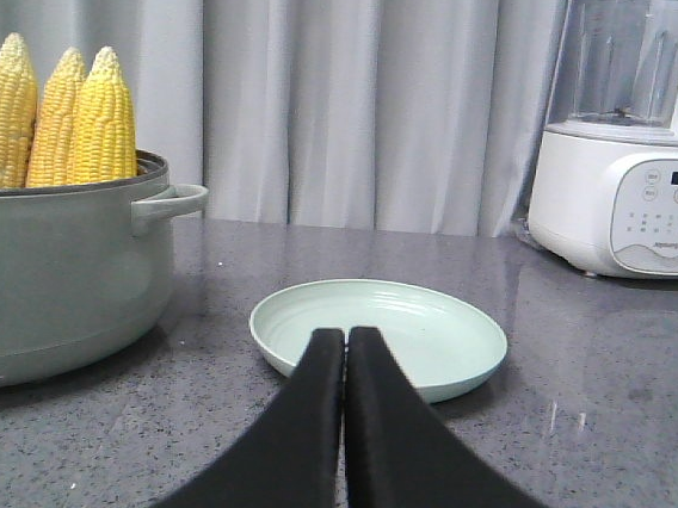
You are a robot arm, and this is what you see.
Query: Camera-to-spot at pixel [611, 249] range in cm?
Result: 66.9
Query: Distance to the spot at pixel [239, 408] exceeds distance to the spot at pixel [121, 468] by how much in cm?
Result: 6.1
Query: Which has the larger depth value, the spot at pixel [495, 326] or the spot at pixel [189, 273]?
Result: spot at pixel [189, 273]
